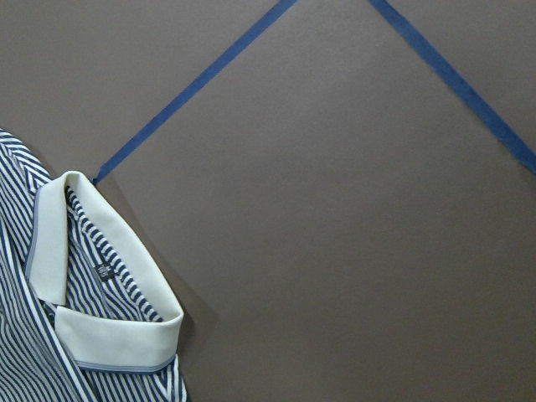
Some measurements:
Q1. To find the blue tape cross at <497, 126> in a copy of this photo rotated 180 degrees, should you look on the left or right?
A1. left

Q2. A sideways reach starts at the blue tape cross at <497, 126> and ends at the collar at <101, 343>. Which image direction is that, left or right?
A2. left

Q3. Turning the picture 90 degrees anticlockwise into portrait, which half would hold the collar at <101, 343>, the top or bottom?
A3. bottom

